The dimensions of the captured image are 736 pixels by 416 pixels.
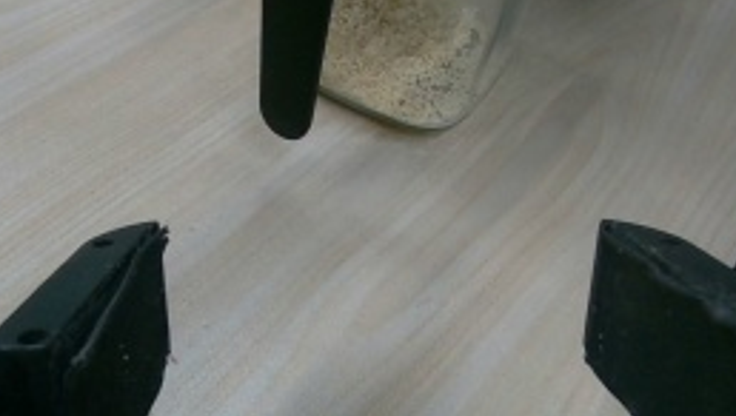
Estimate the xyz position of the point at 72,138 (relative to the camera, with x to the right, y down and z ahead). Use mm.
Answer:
(-89, -21, 182)

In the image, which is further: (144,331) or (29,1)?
(29,1)

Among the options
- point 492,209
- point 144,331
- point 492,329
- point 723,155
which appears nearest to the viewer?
point 144,331

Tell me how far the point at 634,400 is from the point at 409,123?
0.398 ft

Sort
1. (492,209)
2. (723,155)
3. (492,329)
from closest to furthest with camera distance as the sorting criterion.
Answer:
(492,329)
(492,209)
(723,155)

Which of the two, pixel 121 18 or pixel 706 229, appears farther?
pixel 121 18

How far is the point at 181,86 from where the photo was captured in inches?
7.86

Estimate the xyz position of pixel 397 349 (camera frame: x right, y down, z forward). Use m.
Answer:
(0.007, 0.035, 0.152)

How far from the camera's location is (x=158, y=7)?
224 mm

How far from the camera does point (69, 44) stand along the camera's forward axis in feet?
0.677

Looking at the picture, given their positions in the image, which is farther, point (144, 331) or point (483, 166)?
point (483, 166)

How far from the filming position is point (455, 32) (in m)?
0.169

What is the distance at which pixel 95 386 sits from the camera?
70 mm

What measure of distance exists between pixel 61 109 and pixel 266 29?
8.4 cm

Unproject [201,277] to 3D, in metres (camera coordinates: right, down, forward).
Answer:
(-0.043, 0.018, 0.158)

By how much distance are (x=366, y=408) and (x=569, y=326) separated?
5.8 cm

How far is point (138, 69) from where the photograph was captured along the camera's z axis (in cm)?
20.2

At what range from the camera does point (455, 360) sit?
0.152 m

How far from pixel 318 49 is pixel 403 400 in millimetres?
85

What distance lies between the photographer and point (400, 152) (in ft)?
0.632

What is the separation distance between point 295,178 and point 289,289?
38mm

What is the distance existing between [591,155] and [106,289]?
0.165m

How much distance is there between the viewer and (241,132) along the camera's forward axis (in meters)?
0.190
